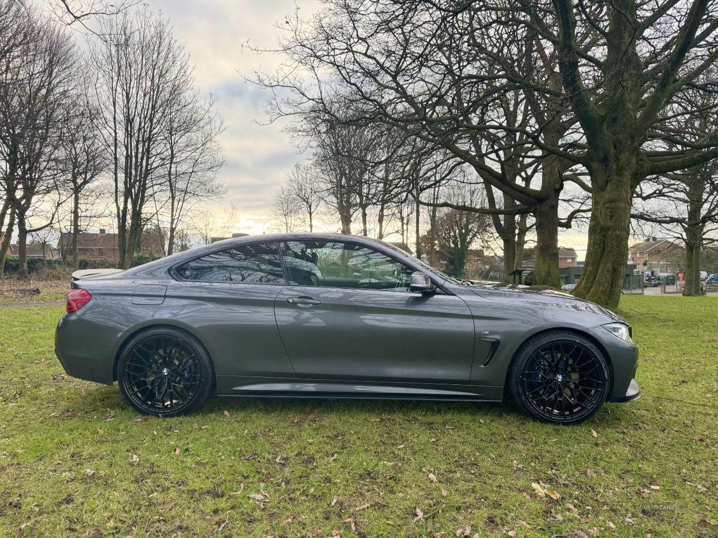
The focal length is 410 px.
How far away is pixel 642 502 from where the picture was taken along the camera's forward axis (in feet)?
7.24

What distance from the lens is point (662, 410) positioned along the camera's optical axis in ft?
11.5

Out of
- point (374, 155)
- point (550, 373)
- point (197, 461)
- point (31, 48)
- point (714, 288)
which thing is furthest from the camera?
point (714, 288)

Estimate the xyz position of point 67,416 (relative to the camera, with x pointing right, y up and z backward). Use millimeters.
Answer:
(-2385, -1205, -3342)

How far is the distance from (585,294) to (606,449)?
7.39 meters

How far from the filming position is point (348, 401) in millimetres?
3660

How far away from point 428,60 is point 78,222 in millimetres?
23204

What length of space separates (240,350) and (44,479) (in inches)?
53.9

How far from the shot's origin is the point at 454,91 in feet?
30.9

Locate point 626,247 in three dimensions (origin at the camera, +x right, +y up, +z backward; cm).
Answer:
(582, 47, -889)

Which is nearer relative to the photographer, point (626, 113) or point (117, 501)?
point (117, 501)

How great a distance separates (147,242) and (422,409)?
134 ft

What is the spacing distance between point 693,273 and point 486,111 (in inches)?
873

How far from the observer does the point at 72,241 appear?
82.0 feet

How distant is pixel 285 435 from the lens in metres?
2.97

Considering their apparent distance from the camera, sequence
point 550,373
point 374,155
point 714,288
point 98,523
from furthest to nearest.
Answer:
point 714,288, point 374,155, point 550,373, point 98,523

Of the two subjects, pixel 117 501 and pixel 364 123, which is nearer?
pixel 117 501

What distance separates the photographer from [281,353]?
10.6 ft

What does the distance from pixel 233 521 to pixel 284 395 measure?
1.20m

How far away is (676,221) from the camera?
13992 mm

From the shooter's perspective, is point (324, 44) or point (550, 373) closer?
point (550, 373)

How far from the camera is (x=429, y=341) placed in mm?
3150

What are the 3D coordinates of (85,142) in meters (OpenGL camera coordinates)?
(-13.28, 6.16, -19.86)
